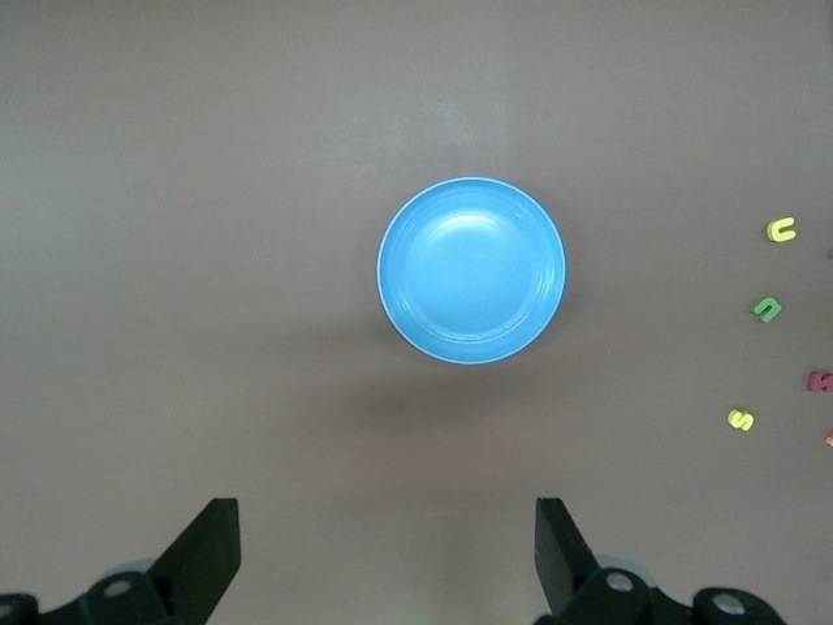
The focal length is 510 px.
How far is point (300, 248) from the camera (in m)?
0.55
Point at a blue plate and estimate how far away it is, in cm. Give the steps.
Location: (470, 274)
Opposite edges: (378, 270), (564, 270)
Size in the image = 564 − 378 = 186 px
Physical size ≈ 19.5 cm
Depth = focal length × physical size ÷ size in the image = 510 × 19.5 ÷ 186 = 53.5 cm
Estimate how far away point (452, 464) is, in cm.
60.1
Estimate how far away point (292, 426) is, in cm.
59.5
